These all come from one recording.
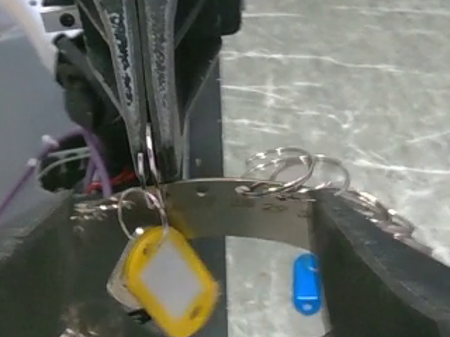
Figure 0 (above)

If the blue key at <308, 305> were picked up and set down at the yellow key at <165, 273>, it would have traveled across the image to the left.
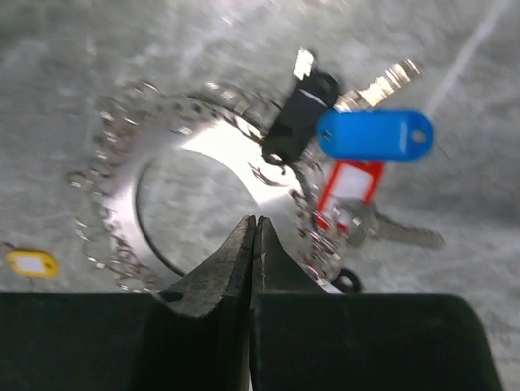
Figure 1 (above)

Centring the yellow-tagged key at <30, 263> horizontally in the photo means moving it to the right.
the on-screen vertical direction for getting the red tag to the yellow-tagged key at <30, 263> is down
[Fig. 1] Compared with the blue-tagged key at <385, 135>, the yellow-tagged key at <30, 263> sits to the left in the photo.
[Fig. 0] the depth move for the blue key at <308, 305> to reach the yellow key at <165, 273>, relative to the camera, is closer
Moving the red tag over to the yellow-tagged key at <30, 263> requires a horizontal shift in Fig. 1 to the left.
